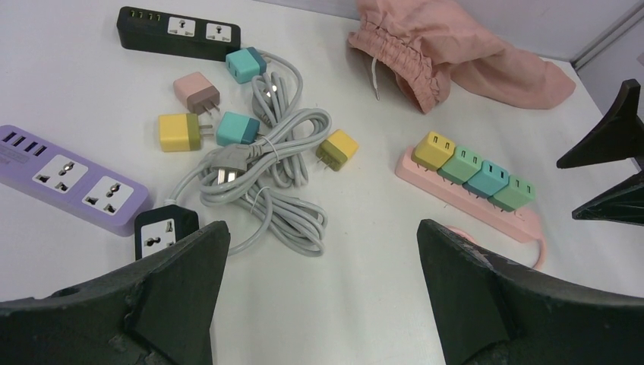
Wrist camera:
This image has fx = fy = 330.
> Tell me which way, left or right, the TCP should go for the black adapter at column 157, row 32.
left
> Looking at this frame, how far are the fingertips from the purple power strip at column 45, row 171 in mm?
327
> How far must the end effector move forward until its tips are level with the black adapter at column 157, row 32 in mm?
353
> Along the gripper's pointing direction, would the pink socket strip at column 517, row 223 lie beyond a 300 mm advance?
no
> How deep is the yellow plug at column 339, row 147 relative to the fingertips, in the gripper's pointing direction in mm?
234
